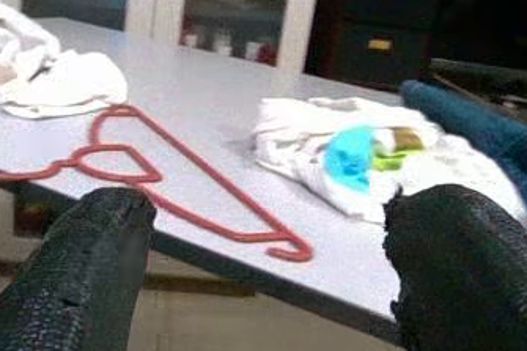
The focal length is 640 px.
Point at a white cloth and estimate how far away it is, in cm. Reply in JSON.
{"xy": [293, 133], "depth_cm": 60.3}
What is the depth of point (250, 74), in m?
1.057
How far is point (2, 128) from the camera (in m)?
0.592
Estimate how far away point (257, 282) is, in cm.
40.3
